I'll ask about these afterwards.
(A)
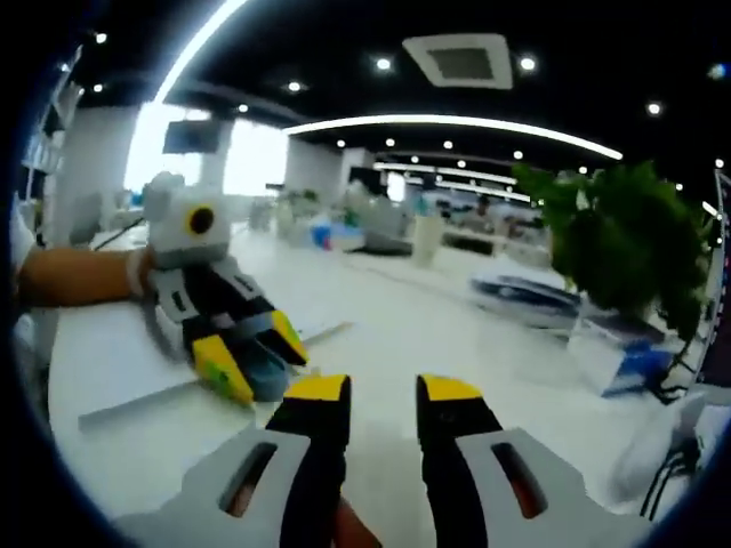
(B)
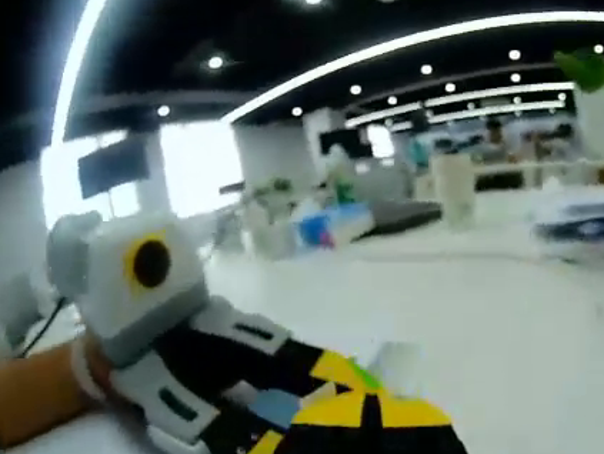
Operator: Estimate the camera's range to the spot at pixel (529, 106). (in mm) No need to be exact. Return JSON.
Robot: {"result_mm": 4019}
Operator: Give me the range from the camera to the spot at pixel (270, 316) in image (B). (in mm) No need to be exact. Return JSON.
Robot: {"result_mm": 310}
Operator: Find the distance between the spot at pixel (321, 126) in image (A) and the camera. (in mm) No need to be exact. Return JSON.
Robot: {"result_mm": 4313}
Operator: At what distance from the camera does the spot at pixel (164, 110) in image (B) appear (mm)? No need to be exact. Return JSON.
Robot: {"result_mm": 4202}
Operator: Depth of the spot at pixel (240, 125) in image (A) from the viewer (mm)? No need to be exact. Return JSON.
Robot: {"result_mm": 3634}
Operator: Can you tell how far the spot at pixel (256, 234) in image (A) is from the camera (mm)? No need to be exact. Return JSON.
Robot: {"result_mm": 716}
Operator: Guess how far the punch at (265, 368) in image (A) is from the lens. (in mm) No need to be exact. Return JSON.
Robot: {"result_mm": 129}
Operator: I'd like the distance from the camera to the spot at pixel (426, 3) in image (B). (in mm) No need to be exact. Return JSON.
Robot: {"result_mm": 2559}
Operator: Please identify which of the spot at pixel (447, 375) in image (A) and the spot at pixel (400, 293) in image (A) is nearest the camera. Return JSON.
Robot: {"result": "spot at pixel (447, 375) in image (A)"}
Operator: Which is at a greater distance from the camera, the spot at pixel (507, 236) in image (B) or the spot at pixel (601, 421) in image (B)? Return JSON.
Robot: {"result": "spot at pixel (507, 236) in image (B)"}
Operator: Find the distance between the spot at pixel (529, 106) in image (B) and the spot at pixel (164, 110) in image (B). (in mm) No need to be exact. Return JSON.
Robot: {"result_mm": 6140}
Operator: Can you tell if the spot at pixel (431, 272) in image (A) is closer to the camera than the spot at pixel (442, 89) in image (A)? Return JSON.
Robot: {"result": true}
